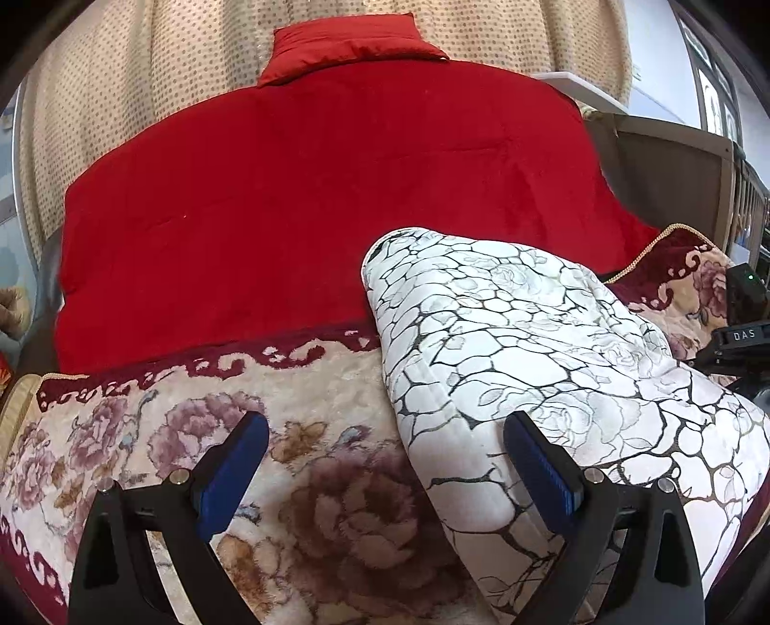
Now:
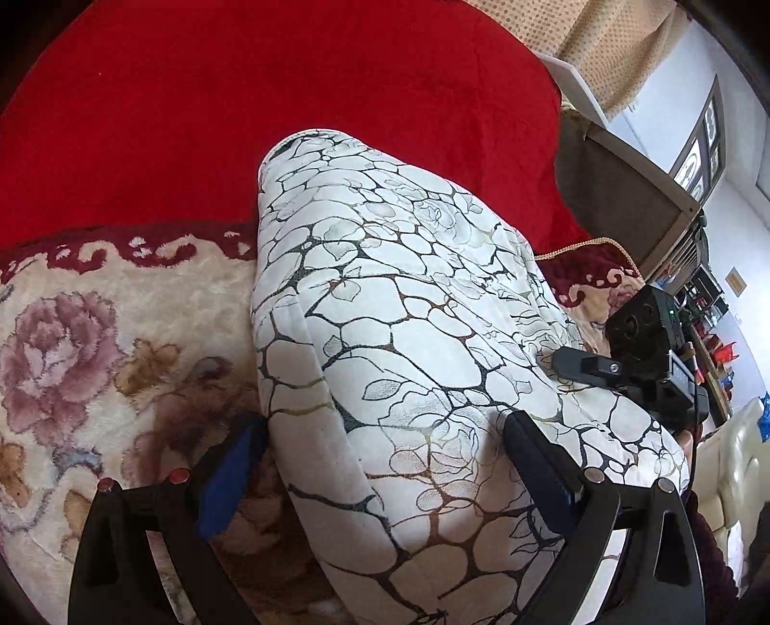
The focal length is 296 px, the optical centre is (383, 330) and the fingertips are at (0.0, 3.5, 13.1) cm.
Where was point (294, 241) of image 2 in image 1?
[409, 319]
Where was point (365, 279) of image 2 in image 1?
[466, 333]
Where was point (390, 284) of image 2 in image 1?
[485, 333]
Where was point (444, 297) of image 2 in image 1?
[526, 334]
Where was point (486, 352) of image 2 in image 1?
[568, 360]
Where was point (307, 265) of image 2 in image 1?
[423, 332]
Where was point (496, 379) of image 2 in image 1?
[579, 375]
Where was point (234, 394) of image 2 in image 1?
[375, 450]
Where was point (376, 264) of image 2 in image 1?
[471, 324]
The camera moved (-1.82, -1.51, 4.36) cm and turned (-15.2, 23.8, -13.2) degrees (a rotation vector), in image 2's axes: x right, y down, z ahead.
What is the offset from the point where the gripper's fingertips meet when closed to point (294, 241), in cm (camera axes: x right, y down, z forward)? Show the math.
In image 1: (409, 319)
Lens distortion: too large to triangulate
Depth: about 13.6 cm
Right of the camera: about -4.4 cm
Down from the camera: about -4.4 cm
From the fingertips = (right, down, depth) - fingertips = (-4.4, -4.4, 13.6) - (0.0, 3.5, 13.1) = (-4.4, -7.9, 0.5) cm
Between the fingers? no
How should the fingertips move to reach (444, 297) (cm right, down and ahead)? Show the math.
In image 1: (526, 334)
Lens distortion: too large to triangulate
Depth: about 13.6 cm
Right of the camera = (x - centre x) * depth / focal length = (444 - 383) * 13.6 / 296 = 2.8 cm
Down from the camera = (y - centre y) * depth / focal length = (297 - 330) * 13.6 / 296 = -1.5 cm
From the fingertips = (right, down, depth) - fingertips = (2.8, -1.5, 13.6) - (0.0, 3.5, 13.1) = (2.8, -5.0, 0.5) cm
Between the fingers? no
